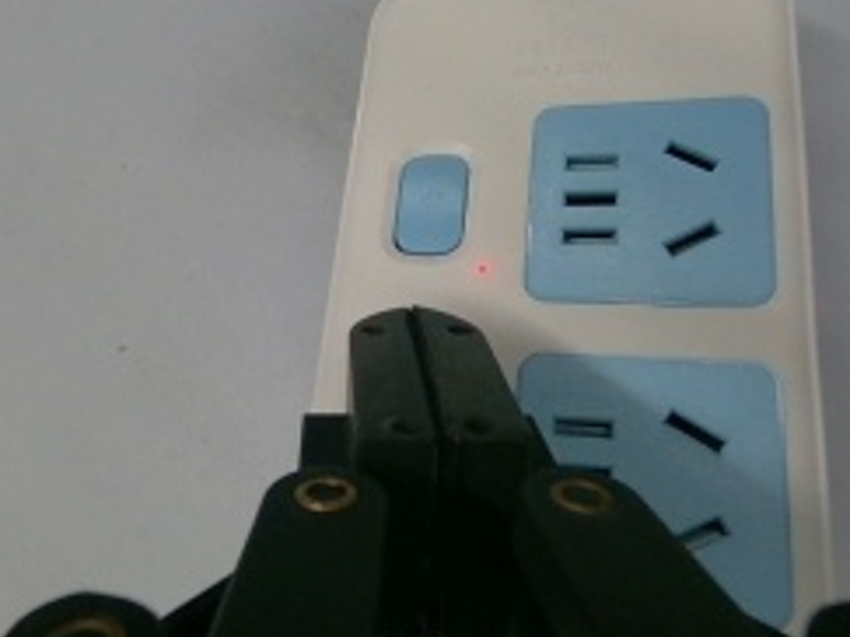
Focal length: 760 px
If the blue switch at (x=431, y=180) is to end up where the white casing at (x=634, y=26) is now, must it go right or left in the camera view? -> right
For a loop over y counting up from 0 in top-left-origin pixel coordinates, which is reached first, the power strip at (x=575, y=197) or the white casing at (x=634, y=26)? -> the white casing
In the picture, if the white casing at (x=634, y=26) slid a little to the right, would the sideways gap between the white casing at (x=634, y=26) and the blue switch at (x=431, y=180) widen? -> yes
